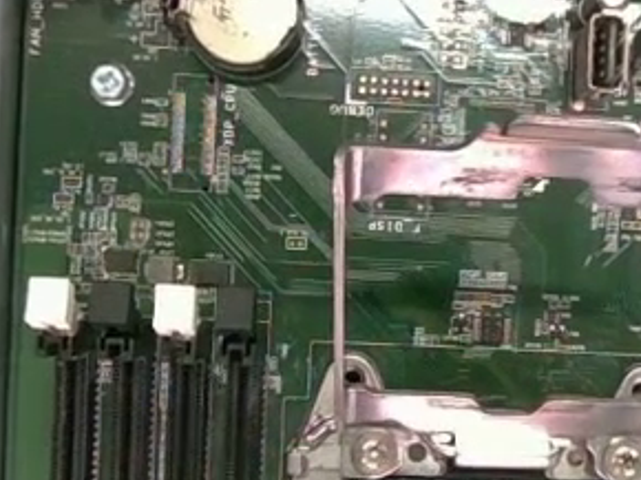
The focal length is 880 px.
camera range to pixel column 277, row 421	0.165 m
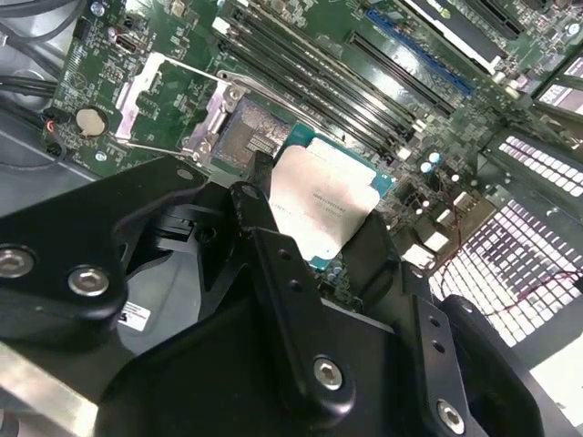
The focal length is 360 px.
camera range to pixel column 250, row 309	0.077 m
